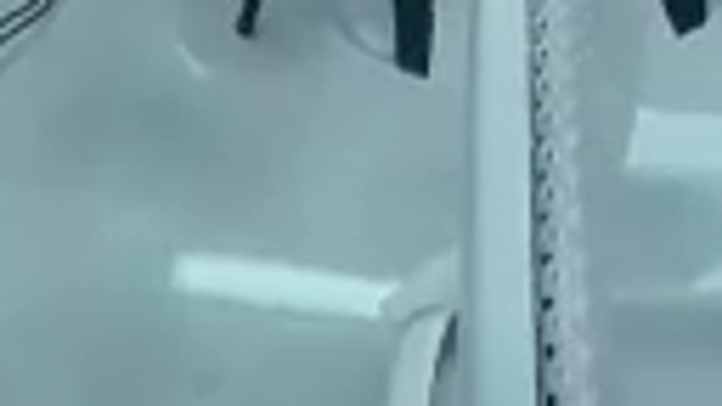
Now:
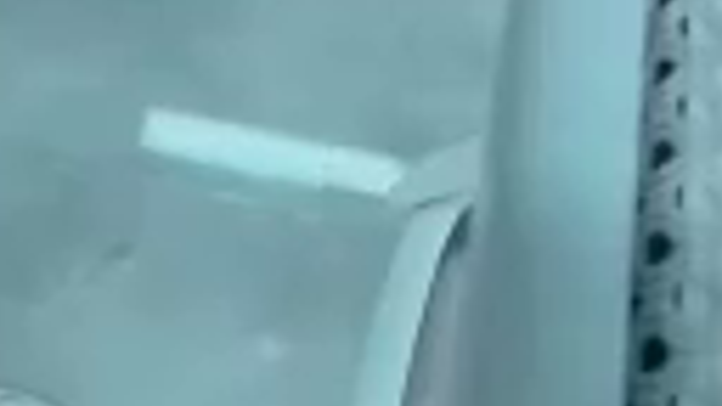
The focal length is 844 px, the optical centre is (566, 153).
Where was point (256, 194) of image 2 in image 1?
[330, 325]
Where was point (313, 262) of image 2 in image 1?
[389, 384]
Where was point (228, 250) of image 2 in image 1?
[309, 379]
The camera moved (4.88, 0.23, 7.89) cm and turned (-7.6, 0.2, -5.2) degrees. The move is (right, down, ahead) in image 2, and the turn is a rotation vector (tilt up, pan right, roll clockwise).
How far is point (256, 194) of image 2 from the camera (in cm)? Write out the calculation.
Match in image 1: (330, 325)
Lens distortion: too large to triangulate
Depth by eye ≈ 88.9 cm
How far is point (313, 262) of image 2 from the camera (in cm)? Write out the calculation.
Match in image 1: (389, 384)
Lens distortion: small
With the camera's turn undone = (389, 384) rotated by (7.6, -0.2, 5.2) degrees = (376, 251)
Parallax in x = 376 - 313 = 63 px
Pixels from centre = 376 - 566 = -190 px
Depth = (focal length · move right - pixels from centre · move ahead) / parallax = (844 · 4.88 - (-190) · 7.89) / 63 = (4118.72 - (-1499.1)) / 63 = 5617.82 / 63 = 89.2 cm
